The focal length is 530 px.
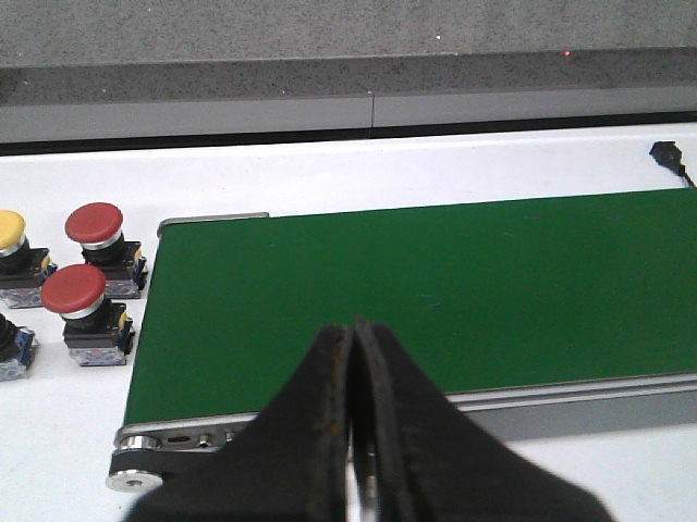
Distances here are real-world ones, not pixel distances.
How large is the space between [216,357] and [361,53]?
31.8cm

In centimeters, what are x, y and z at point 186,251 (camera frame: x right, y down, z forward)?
(-11.1, 1.0, 36.5)

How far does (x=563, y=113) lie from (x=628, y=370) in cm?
34.9

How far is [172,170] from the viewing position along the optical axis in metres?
0.530

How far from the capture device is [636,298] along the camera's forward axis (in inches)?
13.36

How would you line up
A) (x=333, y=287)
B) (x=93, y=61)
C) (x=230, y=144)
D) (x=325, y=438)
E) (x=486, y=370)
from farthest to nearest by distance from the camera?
(x=230, y=144) > (x=93, y=61) > (x=333, y=287) > (x=486, y=370) > (x=325, y=438)

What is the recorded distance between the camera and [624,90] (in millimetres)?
560

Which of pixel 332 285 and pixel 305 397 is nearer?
pixel 305 397

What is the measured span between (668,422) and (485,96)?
1.104ft

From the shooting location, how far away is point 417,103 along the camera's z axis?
1.790 feet

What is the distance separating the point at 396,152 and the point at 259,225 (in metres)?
0.218

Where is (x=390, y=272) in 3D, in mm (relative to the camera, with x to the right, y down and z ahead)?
(27, 24, 354)

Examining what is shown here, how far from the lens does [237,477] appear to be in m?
0.062

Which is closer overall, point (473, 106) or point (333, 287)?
point (333, 287)

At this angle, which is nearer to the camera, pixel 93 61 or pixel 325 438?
pixel 325 438

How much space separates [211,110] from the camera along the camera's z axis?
53.3cm

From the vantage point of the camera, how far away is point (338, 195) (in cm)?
50.6

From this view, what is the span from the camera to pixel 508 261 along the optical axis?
1.184ft

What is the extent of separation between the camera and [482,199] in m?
0.504

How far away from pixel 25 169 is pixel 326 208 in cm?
30.2

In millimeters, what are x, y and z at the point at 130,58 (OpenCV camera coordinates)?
(-200, -163, 490)

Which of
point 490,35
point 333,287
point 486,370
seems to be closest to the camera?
point 486,370

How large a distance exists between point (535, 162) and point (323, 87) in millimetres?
224
